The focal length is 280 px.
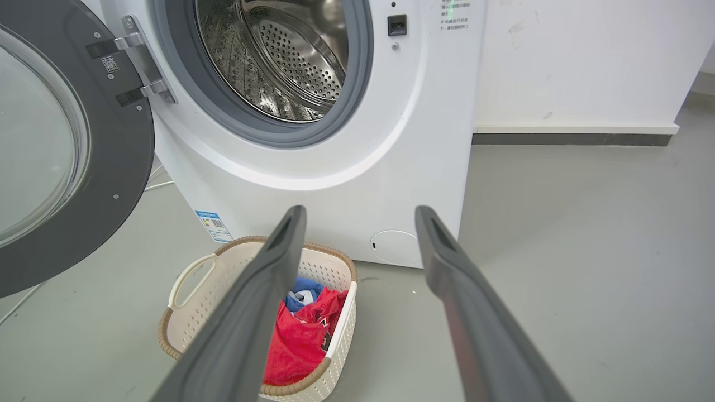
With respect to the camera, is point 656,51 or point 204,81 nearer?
point 204,81

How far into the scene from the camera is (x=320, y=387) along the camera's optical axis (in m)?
0.39

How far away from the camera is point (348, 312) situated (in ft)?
1.33

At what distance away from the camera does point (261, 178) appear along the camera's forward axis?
541mm

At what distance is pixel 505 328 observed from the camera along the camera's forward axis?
6.4 cm

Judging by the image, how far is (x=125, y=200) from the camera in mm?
456

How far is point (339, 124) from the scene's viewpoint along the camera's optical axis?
0.43 meters

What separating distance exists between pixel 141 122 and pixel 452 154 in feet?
1.64

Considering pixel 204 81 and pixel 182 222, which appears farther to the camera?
pixel 182 222

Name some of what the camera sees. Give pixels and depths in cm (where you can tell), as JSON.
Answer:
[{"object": "basket", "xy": [192, 271]}, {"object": "dark skirting", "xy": [570, 139], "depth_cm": 89.2}]

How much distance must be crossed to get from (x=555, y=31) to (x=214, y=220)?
1025mm

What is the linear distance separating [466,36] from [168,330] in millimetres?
582

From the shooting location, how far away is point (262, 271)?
80 mm

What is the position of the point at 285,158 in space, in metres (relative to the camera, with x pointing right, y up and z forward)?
(-0.128, 0.073, 0.503)

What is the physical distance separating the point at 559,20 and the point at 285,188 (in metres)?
0.83

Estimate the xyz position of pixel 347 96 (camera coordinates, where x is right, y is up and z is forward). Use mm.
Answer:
(-12, 148, 402)

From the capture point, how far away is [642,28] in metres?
0.67

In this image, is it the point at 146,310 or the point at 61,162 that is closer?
the point at 61,162
